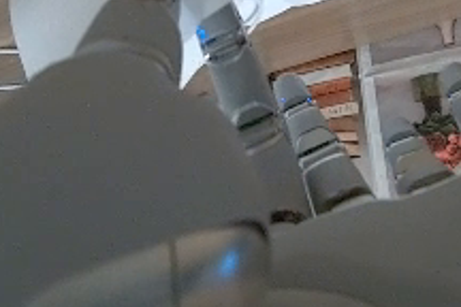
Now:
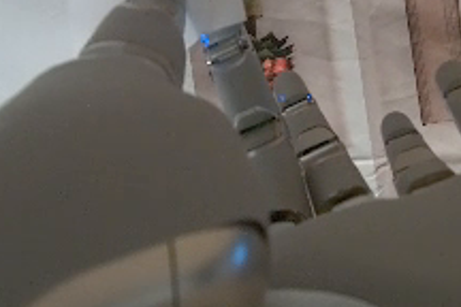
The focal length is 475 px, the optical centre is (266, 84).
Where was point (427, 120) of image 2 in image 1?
out of view
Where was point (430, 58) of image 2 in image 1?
out of view
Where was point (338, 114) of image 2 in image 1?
out of view
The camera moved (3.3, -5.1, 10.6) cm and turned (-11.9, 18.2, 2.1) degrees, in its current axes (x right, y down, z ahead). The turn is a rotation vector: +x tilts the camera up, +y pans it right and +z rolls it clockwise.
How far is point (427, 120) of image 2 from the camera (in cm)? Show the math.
In image 1: out of view, so can't triangulate
Depth ~ 49.4 cm
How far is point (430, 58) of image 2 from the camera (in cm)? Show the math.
In image 1: out of view, so can't triangulate
Depth ~ 49.2 cm
